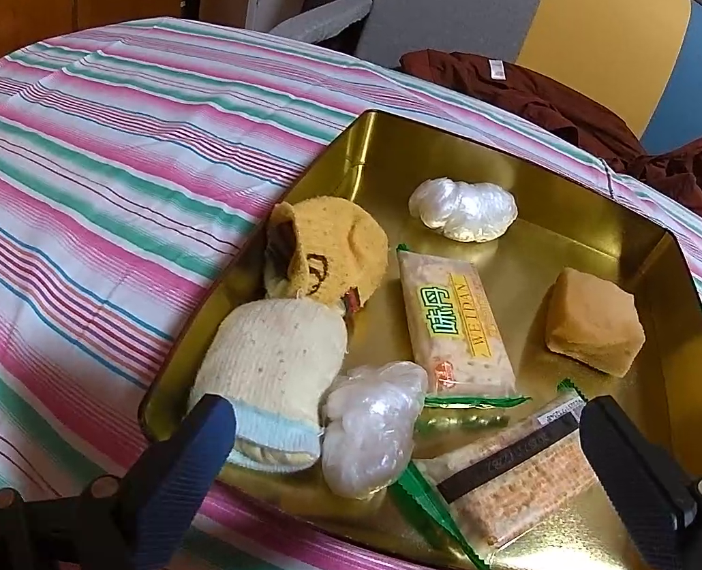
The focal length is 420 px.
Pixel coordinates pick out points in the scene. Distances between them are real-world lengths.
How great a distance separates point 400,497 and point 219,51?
20.70 inches

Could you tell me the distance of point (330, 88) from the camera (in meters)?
0.424

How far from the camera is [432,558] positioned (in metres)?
0.150

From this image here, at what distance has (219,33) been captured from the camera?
502 mm

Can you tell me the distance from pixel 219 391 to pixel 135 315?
0.097m

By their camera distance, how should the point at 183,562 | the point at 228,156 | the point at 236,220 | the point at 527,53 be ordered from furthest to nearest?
the point at 527,53
the point at 228,156
the point at 236,220
the point at 183,562

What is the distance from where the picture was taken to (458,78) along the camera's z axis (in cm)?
79.3

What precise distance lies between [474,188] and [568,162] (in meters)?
0.233

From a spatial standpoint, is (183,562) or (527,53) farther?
(527,53)

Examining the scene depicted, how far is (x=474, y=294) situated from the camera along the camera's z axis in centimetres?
23.0

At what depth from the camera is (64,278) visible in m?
0.215

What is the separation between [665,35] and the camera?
664 millimetres

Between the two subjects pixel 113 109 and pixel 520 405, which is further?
pixel 113 109

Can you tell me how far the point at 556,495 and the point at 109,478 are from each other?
165 mm

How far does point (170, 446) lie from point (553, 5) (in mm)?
1065

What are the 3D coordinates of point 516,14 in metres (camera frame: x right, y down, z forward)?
(0.366, -0.634, 0.769)

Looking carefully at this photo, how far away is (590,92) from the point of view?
0.812m

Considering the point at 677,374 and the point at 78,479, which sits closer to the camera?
the point at 78,479

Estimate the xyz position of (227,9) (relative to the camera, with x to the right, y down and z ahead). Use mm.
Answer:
(-420, -860, 1076)

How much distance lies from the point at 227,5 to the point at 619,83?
3.787ft

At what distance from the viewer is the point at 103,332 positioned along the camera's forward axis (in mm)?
199

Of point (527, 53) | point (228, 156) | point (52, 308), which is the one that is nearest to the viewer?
point (52, 308)

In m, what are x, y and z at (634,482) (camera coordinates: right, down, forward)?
(0.060, 0.044, 0.068)
